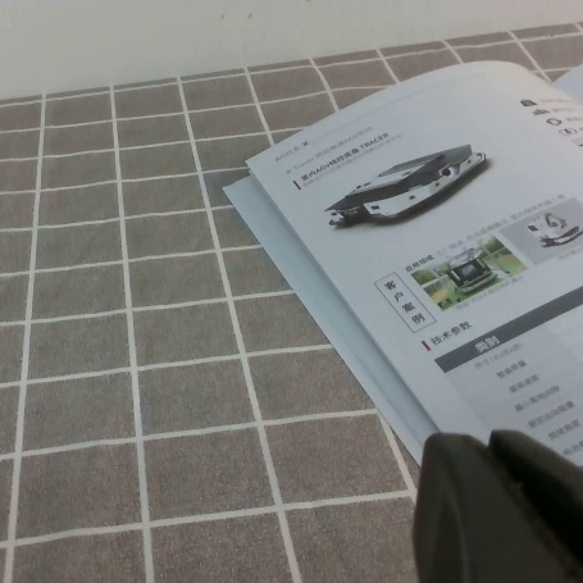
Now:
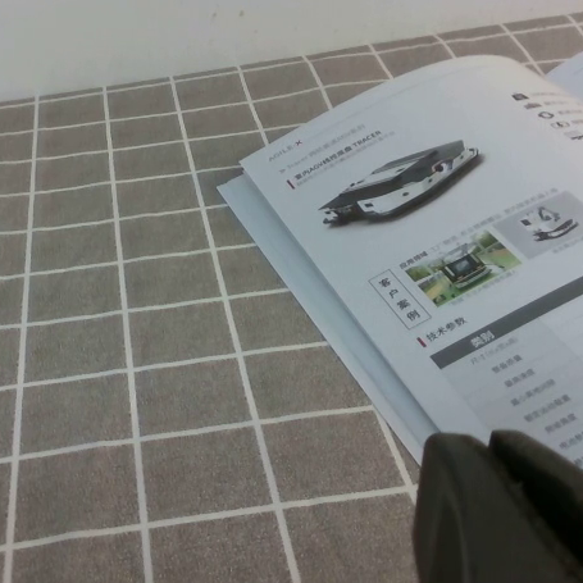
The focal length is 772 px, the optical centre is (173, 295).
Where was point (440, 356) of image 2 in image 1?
[444, 360]
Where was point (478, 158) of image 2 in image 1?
[485, 163]
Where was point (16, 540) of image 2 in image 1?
[17, 536]
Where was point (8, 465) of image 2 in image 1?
[10, 462]
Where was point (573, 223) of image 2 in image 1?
[580, 230]
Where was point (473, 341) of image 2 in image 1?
[478, 346]
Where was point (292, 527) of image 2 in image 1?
[294, 528]
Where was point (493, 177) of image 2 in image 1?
[501, 182]
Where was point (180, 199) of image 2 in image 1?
[185, 199]
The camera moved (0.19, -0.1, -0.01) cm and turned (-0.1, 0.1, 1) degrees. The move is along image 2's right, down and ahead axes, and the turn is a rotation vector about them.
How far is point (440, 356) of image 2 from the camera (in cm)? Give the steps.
Match in image 1: (444, 360)
Lens distortion: small
Corrected for the turn = (444, 360) rotated by (0.1, -0.1, -1) degrees = (444, 354)
Disparity in x = 444 - 440 = 4 px, too small to triangulate
Estimated depth ≈ 31.6 cm
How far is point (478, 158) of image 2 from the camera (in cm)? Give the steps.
Match in image 1: (485, 163)
Lens distortion: small
Corrected for the turn = (485, 163) rotated by (0.1, -0.1, -1) degrees = (481, 156)
Disparity in x = 481 - 478 = 3 px, too small to triangulate
Estimated depth ≈ 38.7 cm
